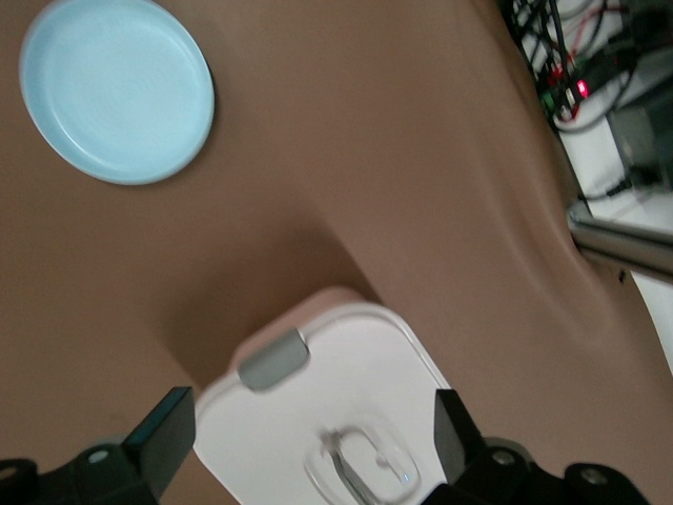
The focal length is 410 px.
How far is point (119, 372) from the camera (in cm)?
50.7
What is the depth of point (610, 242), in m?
0.488
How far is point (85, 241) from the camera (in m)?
0.464
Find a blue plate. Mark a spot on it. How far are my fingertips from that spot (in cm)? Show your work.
Where the fingertips would meet: pixel (314, 411), depth ≈ 16.4 cm
Blue plate: pixel (116, 88), depth ≈ 42.6 cm
Forward = object depth − fingertip depth = 42.6 − 16.4 = 26.2 cm
Right of the fingertips ≈ -22.5 cm
Down from the fingertips ≈ -23.9 cm
Straight-line distance = √(forward² + right² + down²) = √(26.2² + (-22.5)² + (-23.9)²) = 42.0 cm
